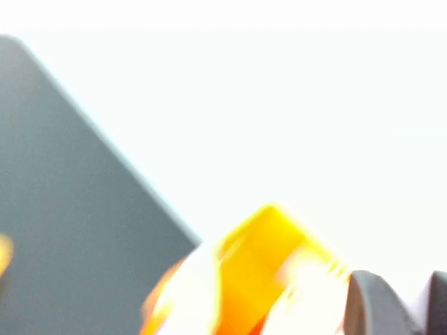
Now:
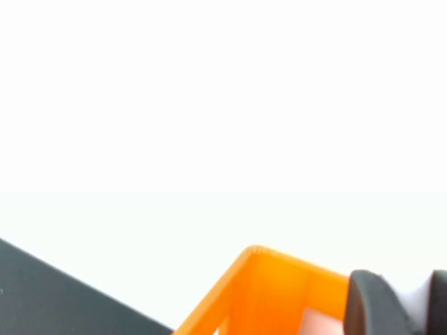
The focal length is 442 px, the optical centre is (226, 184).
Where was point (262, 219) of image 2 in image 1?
[289, 176]
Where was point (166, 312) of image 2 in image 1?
[200, 213]
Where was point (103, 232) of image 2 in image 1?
[169, 142]
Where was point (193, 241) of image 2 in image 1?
[234, 173]
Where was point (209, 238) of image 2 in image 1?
[247, 175]
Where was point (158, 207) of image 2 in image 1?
[216, 140]
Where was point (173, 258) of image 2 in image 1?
[216, 179]
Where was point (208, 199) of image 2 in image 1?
[255, 149]
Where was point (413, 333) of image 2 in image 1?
on the gripper
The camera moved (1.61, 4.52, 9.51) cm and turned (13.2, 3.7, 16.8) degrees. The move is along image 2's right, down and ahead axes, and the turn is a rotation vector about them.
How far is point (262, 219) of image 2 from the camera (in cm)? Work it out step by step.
Same point in image 1: (289, 176)
Lens distortion: small
Corrected for the turn = (289, 176) rotated by (-13.2, -3.7, -16.8) degrees = (271, 263)
Shift in y = 263 - 219 = 44 px
Pixels from centre = 263 - 184 = 79 px
Depth = (focal length × move down - pixels from centre × move ahead) / shift = (442 × 4.52 - 79 × 9.51) / 44 = (1997.84 - 751.29) / 44 = 1246.55 / 44 = 28.3 cm
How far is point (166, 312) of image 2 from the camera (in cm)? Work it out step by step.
Same point in image 1: (200, 213)
Lens distortion: small
Corrected for the turn = (200, 213) rotated by (-13.2, -3.7, -16.8) degrees = (195, 329)
Shift in x = 195 - 166 = 29 px
Pixels from centre = 195 - 226 = -31 px
Depth = (focal length × move right - pixels from centre × move ahead) / shift = (442 × 1.61 - (-31) × 9.51) / 29 = (711.62 - (-294.81)) / 29 = 1006.43 / 29 = 34.7 cm
